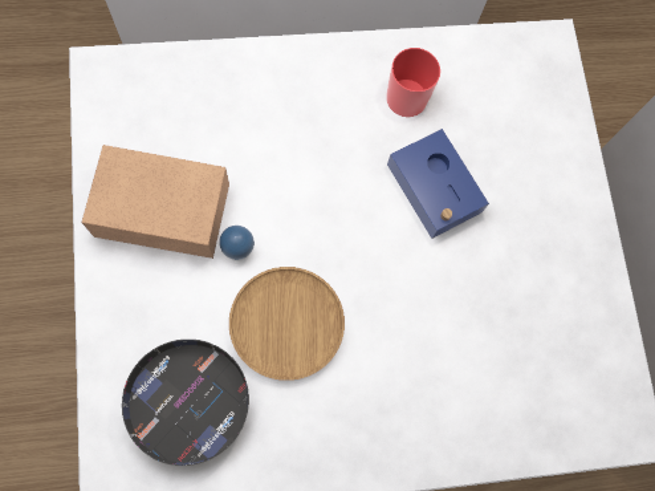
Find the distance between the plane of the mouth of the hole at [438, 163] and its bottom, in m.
0.016
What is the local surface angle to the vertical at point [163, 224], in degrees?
90
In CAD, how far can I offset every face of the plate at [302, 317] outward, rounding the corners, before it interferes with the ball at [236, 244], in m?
0.025
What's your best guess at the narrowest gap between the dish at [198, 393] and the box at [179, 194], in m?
0.108
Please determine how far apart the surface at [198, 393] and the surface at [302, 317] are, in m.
0.155
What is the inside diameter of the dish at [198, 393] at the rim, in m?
0.142
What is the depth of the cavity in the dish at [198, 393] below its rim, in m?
0.024
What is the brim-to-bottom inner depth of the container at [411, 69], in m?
0.069
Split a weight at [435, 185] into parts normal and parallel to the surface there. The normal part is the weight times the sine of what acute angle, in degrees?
90
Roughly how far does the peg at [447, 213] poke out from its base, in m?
0.010
